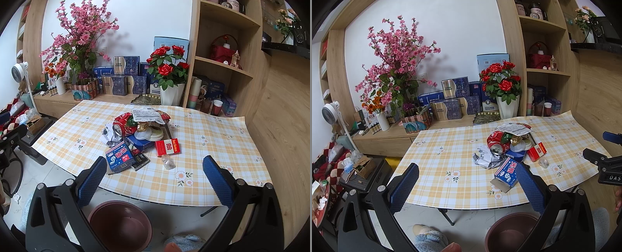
The table seen at (x=436, y=139) and the blue milk carton seen at (x=506, y=174) sit about 18.4 in from each other.
The surface at (x=408, y=154) and the surface at (x=550, y=145) sit about 30.2 in from each other.
The surface at (x=413, y=118) and the surface at (x=396, y=149) sit about 16.1 in from each other.
The surface at (x=518, y=130) and the surface at (x=462, y=87) sit about 24.4 in from each other.
